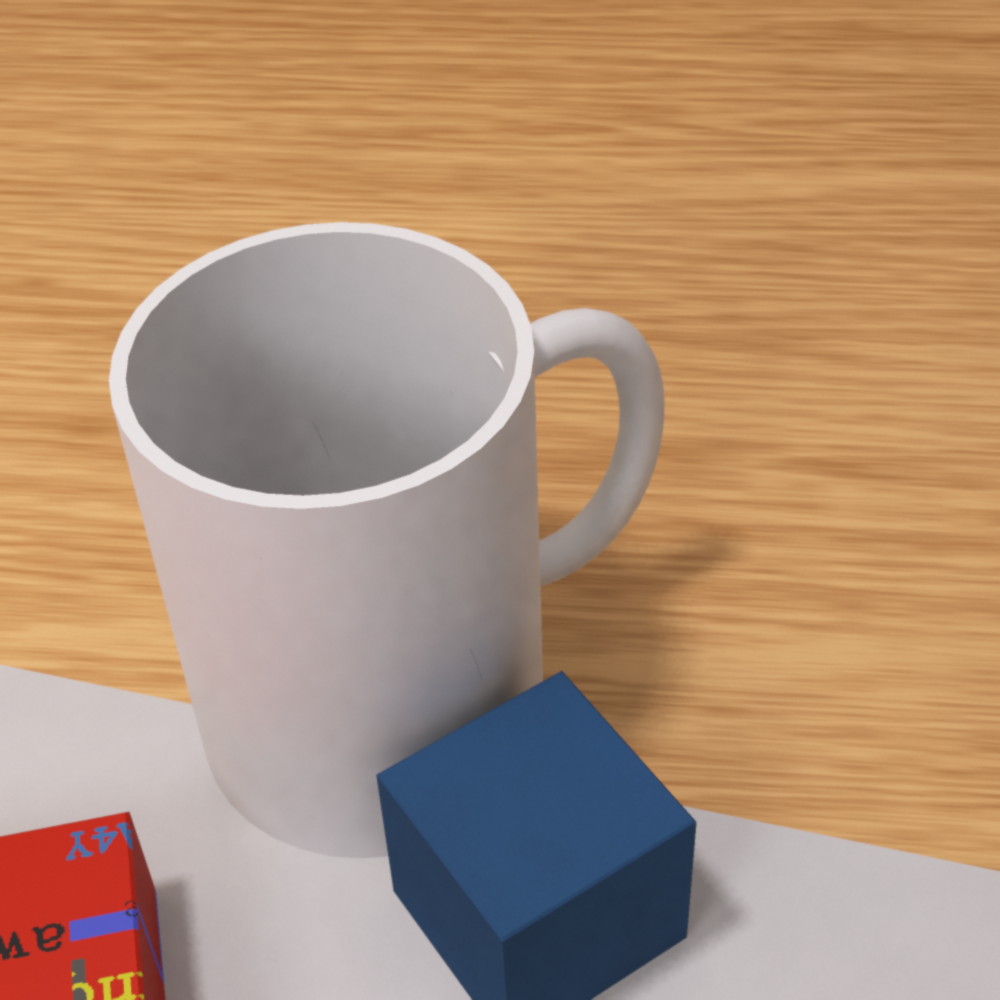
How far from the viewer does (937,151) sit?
549 mm

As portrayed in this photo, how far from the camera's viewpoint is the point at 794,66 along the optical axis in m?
0.584

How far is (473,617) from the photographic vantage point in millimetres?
339

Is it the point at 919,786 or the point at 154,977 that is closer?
the point at 154,977

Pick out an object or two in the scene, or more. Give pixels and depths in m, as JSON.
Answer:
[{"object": "block", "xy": [538, 850], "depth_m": 0.330}]

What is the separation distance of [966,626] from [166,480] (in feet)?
0.670

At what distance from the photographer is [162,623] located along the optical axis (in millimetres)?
429

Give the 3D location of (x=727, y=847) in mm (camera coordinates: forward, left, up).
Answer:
(380, -49, -75)

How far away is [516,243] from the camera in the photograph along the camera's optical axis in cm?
52.5

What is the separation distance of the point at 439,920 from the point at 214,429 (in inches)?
4.39

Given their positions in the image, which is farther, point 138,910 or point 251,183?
point 251,183

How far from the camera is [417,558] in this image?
1.040 feet

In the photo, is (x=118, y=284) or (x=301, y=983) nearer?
(x=301, y=983)

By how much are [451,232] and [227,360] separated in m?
0.177

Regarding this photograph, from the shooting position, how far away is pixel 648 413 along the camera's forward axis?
1.246ft

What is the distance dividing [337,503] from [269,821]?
0.107 meters

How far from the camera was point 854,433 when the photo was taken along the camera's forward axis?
1.527 feet

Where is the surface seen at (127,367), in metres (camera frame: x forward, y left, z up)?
(0.328, 0.069, 0.025)
